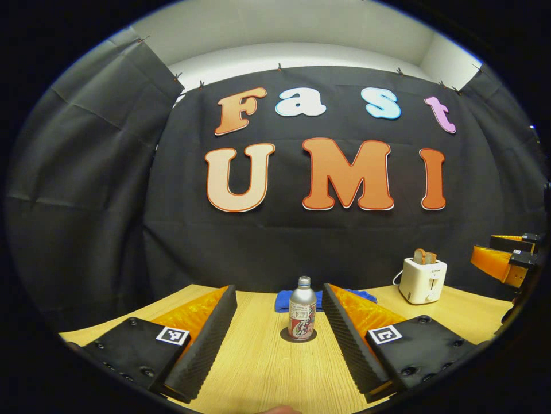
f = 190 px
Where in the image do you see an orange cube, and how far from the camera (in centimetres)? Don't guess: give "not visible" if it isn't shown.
not visible
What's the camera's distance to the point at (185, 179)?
73 centimeters
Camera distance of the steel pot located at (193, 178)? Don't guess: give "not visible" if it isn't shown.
not visible
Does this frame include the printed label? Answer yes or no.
yes
